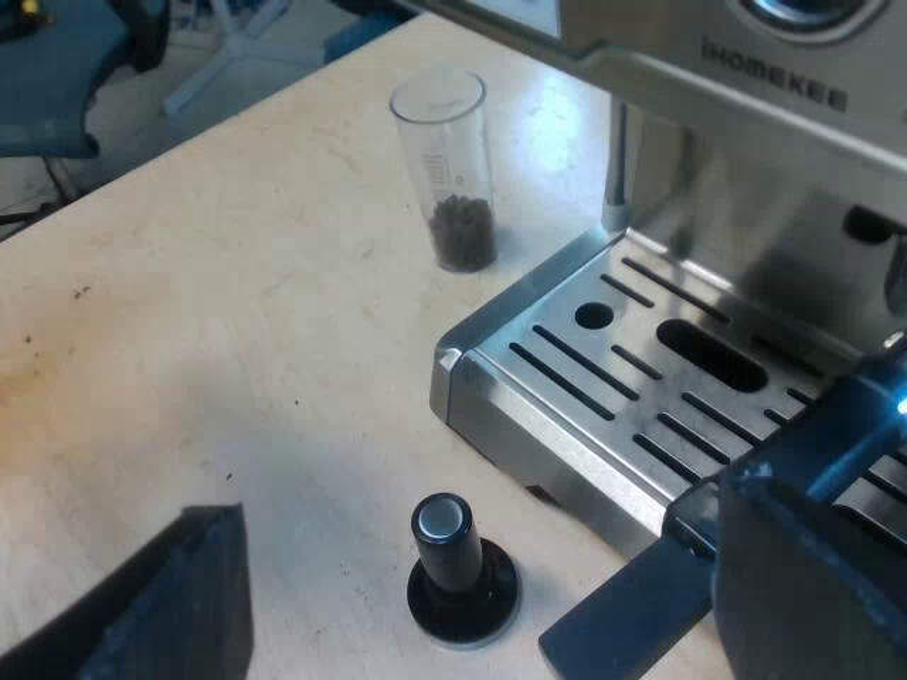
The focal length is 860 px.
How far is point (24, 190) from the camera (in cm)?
201.8
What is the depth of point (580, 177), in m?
0.586
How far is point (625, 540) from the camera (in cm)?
36.9
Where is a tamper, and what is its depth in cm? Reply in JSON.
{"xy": [458, 565], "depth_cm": 35.5}
